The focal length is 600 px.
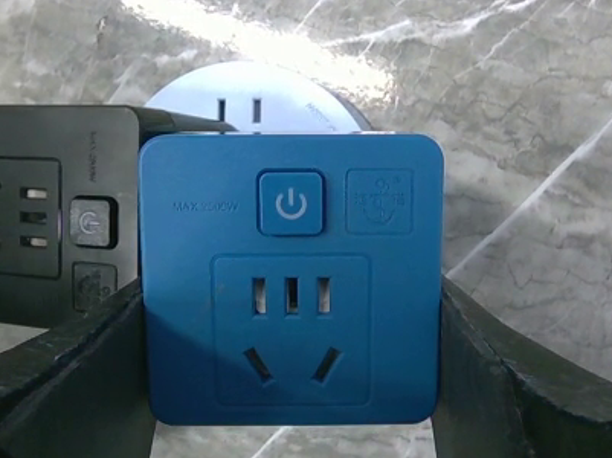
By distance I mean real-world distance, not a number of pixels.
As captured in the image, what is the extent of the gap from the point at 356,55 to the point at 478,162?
0.195 ft

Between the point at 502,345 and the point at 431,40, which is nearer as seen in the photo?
the point at 502,345

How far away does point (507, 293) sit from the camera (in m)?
0.213

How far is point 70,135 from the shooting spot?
151 mm

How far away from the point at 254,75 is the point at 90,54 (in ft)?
0.290

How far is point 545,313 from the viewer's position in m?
0.211

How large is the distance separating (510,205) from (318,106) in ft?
0.252

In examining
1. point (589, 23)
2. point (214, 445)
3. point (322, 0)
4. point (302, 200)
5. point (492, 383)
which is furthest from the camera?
point (214, 445)

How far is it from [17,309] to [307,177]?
9.6 centimetres

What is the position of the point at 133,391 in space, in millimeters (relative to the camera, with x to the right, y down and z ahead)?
(-34, 32, 119)

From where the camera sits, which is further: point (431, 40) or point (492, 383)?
point (431, 40)

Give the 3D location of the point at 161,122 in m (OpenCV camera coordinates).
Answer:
(-0.037, -0.027, 0.154)

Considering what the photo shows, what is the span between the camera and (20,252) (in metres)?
0.159

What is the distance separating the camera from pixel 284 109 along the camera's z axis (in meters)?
0.198

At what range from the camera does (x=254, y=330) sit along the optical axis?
0.118m

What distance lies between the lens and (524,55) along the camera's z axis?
205 mm

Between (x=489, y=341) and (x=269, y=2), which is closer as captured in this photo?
(x=489, y=341)

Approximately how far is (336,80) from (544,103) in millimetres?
74

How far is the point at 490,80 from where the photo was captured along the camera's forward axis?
0.209m

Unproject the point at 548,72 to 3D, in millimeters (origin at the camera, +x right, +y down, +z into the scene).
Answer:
(84, -54, 204)

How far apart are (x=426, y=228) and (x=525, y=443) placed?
0.051 metres

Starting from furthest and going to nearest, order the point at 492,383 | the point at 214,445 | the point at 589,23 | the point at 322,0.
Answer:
1. the point at 214,445
2. the point at 322,0
3. the point at 589,23
4. the point at 492,383

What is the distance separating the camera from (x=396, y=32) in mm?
215
